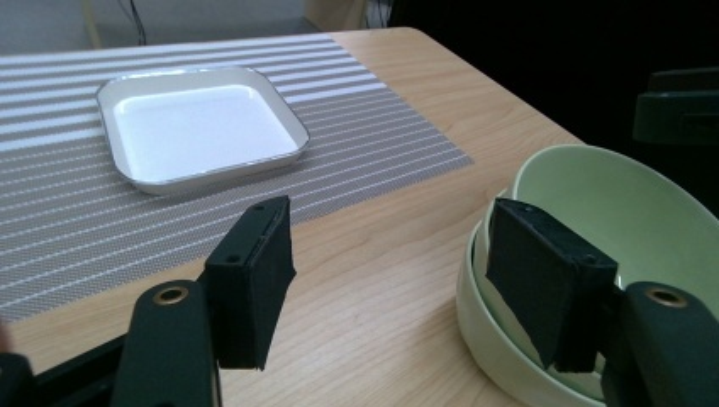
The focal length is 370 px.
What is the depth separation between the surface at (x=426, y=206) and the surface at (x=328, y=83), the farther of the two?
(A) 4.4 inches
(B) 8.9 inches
A

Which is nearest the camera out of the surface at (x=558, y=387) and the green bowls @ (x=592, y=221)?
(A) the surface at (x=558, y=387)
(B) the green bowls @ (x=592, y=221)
A

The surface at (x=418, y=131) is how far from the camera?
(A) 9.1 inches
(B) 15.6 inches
B

